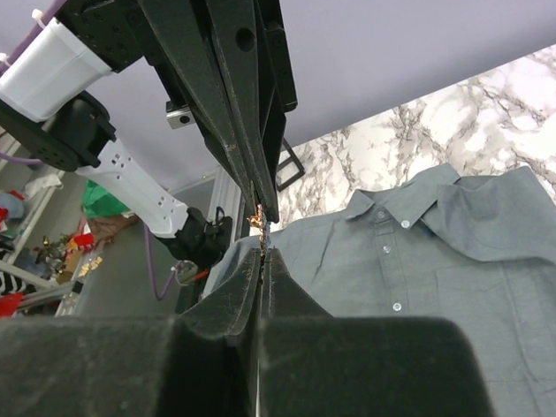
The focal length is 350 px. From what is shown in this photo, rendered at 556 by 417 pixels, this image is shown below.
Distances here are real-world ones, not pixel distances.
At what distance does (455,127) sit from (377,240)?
0.259 m

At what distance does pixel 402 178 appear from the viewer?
23.65 inches

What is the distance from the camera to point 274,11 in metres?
0.177

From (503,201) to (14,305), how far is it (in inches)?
49.49

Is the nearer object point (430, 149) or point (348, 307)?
point (348, 307)

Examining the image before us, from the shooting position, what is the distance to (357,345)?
3.2cm

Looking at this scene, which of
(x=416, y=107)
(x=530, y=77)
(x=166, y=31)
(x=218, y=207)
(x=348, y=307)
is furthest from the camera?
(x=218, y=207)

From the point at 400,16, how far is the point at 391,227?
0.379 m

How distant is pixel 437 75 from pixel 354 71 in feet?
0.544

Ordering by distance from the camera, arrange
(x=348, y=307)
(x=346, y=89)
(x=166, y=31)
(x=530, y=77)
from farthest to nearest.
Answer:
(x=346, y=89) > (x=530, y=77) > (x=348, y=307) > (x=166, y=31)

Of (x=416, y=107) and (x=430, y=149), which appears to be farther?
(x=416, y=107)

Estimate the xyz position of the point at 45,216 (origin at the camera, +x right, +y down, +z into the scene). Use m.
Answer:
(-1.473, 0.053, 2.181)

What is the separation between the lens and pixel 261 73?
0.176 metres

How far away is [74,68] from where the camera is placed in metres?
0.318

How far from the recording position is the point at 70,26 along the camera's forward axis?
267mm

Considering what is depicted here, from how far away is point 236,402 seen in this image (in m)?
0.065

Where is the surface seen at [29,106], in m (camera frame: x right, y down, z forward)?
(-0.275, -0.113, 0.380)

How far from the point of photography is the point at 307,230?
62.9 centimetres

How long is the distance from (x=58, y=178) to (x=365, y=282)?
229.9 cm

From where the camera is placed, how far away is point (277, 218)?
0.529 feet

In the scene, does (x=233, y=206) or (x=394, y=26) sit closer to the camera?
(x=394, y=26)

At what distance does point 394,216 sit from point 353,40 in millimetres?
355

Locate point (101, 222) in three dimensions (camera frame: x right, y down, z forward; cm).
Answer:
(-48.9, 3.8, 95.5)
